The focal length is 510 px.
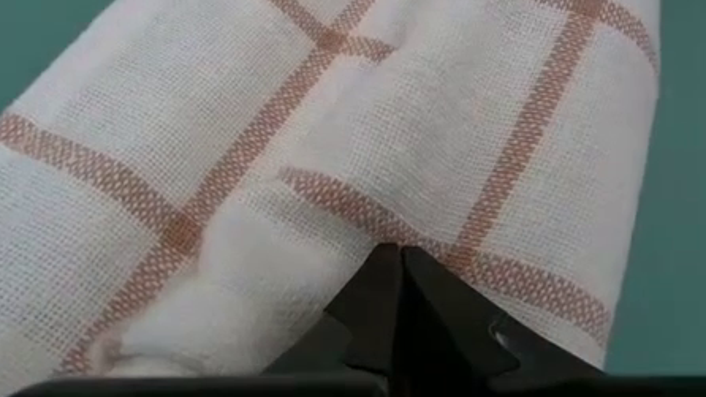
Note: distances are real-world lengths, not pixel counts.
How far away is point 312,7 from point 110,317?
0.274ft

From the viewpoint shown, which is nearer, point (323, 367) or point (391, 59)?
point (323, 367)

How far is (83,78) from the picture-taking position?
107 mm

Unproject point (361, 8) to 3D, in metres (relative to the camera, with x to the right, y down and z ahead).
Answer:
(0.002, -0.048, 0.129)

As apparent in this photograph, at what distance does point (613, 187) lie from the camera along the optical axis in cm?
11.2

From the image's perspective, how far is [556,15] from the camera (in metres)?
0.125

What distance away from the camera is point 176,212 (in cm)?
10.5

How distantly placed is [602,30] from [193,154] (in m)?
0.102

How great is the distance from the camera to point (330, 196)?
0.101m

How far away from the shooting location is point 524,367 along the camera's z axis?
0.060 m

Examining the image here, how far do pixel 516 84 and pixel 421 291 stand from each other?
59mm

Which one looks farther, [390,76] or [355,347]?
[390,76]

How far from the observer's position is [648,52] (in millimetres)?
127

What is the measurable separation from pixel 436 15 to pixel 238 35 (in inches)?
1.83

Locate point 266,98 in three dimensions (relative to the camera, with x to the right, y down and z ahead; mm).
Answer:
(-20, -23, 117)

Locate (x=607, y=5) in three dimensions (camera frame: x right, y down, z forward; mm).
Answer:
(64, -49, 128)

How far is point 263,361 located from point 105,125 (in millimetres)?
57

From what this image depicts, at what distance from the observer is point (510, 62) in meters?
0.119

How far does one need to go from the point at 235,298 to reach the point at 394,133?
46mm

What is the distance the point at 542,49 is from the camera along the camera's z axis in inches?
4.77

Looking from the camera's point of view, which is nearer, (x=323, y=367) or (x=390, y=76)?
(x=323, y=367)
